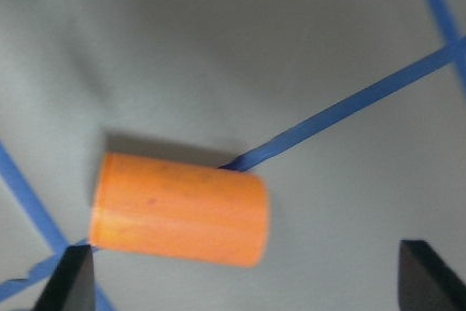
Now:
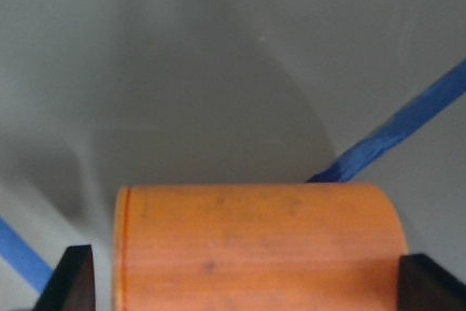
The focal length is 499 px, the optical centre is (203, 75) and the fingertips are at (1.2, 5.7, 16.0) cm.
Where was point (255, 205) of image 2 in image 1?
[183, 173]
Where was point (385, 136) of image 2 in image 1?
[273, 147]
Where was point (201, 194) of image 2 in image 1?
[154, 162]
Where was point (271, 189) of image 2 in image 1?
[195, 167]
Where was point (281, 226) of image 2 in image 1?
[197, 186]
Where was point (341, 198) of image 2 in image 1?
[235, 178]
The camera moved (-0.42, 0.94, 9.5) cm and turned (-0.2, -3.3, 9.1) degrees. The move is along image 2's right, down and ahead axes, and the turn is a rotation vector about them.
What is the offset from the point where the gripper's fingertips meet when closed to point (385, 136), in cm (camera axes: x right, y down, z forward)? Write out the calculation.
Match in image 1: (273, 147)
Lens distortion: small
Without the rotation = (273, 147) rotated by (0.2, 3.3, -9.1) degrees = (313, 132)
Parallax in x = 313 − 385 = -72 px
Pixels from centre = 313 − 203 = 110 px
Depth = (focal length × move right − pixels from centre × move ahead) ÷ parallax = (499 × (-0.42) − 110 × 9.5) ÷ (-72) = (-209.58 − 1045) ÷ (-72) = -1254.58 ÷ (-72) = 17.4 cm
Right of the camera = (x − centre x) × depth ÷ focal length = (385 − 203) × 17.4 ÷ 499 = 6.3 cm
Down from the camera = (y − centre y) × depth ÷ focal length = (136 − 75) × 17.4 ÷ 499 = 2.1 cm
Offset = (right, down, depth) − fingertips = (6.3, 2.1, 17.4) − (1.2, 5.7, 16.0) = (5.1, -3.6, 1.4) cm
If I closed now, would that point be between the fingertips? no
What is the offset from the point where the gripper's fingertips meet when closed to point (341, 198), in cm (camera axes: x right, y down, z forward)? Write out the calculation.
Match in image 1: (235, 178)
Lens distortion: small
Without the rotation = (235, 178) rotated by (0.2, 3.3, -9.1) degrees = (280, 168)
Parallax in x = 280 − 341 = -61 px
Pixels from centre = 280 − 203 = 77 px
Depth = (focal length × move right − pixels from centre × move ahead) ÷ parallax = (499 × (-0.42) − 77 × 9.5) ÷ (-61) = (-209.58 − 731.5) ÷ (-61) = -941.08 ÷ (-61) = 15.4 cm
Right of the camera = (x − centre x) × depth ÷ focal length = (341 − 203) × 15.4 ÷ 499 = 4.3 cm
Down from the camera = (y − centre y) × depth ÷ focal length = (198 − 75) × 15.4 ÷ 499 = 3.8 cm
Offset = (right, down, depth) − fingertips = (4.3, 3.8, 15.4) − (1.2, 5.7, 16.0) = (3.1, -1.9, -0.6) cm
If I closed now, would that point be between the fingertips? no
